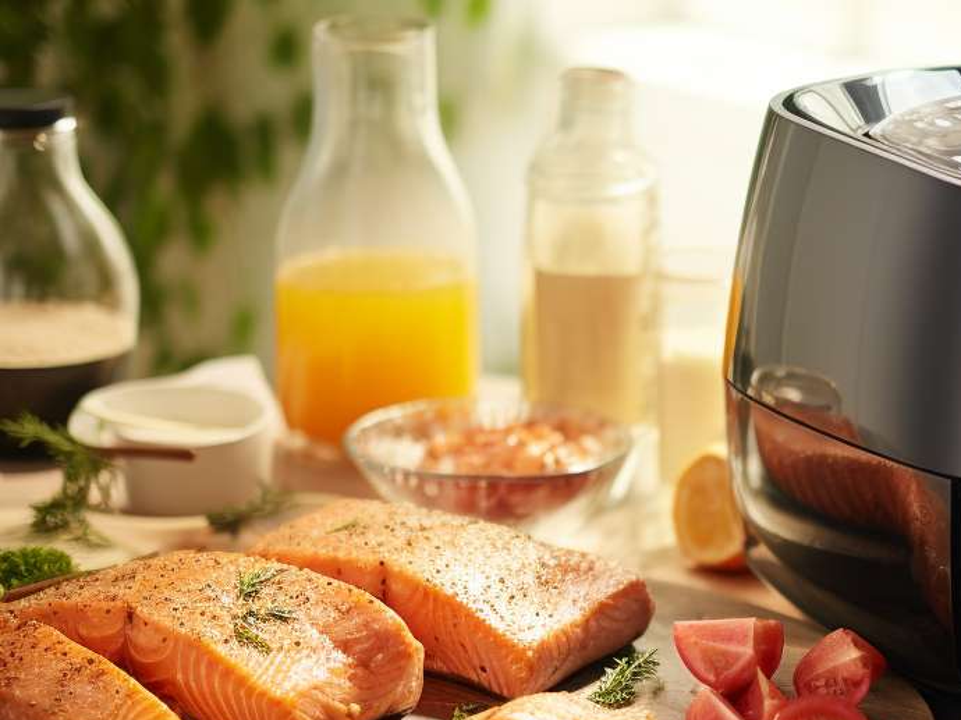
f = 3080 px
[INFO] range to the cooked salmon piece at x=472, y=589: 1.29 metres
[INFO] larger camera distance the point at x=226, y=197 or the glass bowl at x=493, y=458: The point at x=226, y=197
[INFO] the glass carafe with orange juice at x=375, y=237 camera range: 1.64 metres
